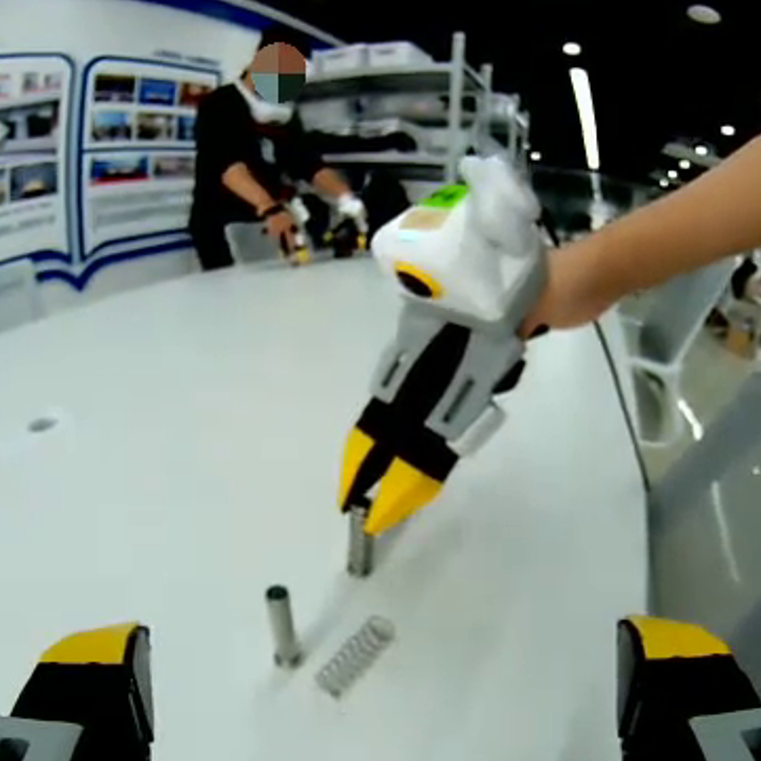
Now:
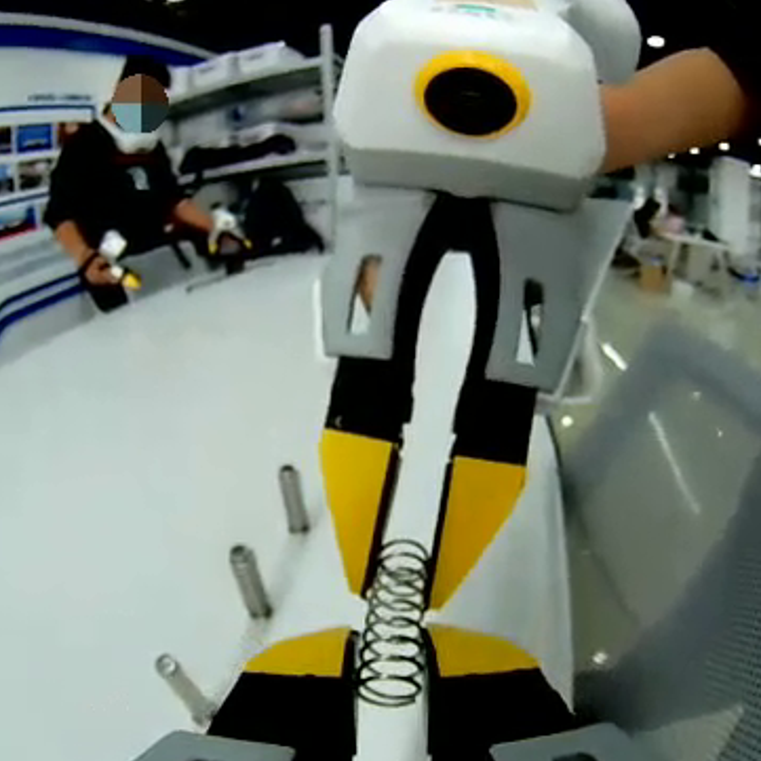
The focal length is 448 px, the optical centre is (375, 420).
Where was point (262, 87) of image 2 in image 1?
[388, 83]
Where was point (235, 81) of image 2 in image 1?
[363, 72]
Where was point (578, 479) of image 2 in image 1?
[665, 504]
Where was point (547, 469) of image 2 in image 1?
[629, 492]
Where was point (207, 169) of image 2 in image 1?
[327, 154]
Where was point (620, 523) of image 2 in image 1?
[700, 546]
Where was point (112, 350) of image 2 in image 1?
[219, 305]
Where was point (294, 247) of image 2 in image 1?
hidden
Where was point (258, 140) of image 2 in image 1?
[380, 134]
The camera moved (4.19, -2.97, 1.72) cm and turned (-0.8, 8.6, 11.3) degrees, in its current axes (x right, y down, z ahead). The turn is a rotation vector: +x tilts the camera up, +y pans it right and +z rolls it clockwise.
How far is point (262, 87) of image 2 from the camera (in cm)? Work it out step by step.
Same point in image 1: (388, 83)
Lens distortion: too large to triangulate
Depth: about 202.6 cm
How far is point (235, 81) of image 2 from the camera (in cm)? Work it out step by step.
Same point in image 1: (363, 72)
Lens distortion: too large to triangulate
Depth: about 184.1 cm
